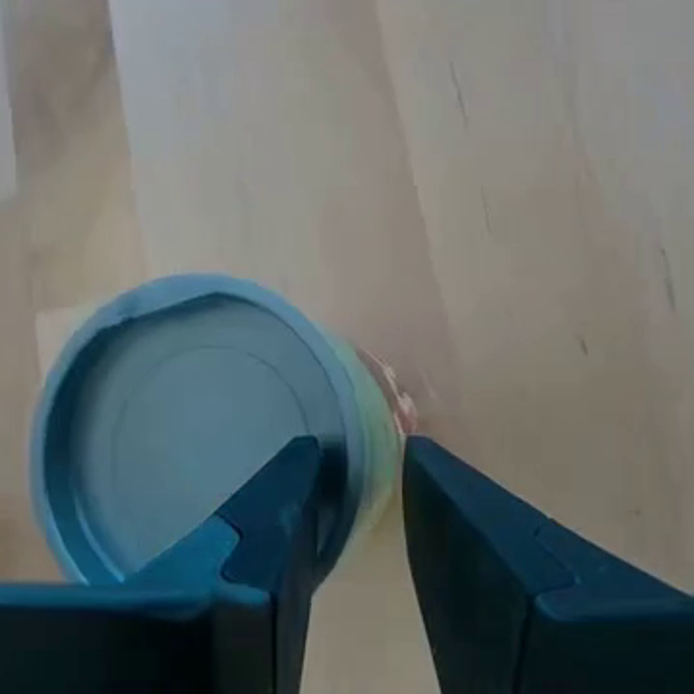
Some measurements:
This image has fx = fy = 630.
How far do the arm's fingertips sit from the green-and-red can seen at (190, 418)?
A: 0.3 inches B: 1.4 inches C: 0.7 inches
B
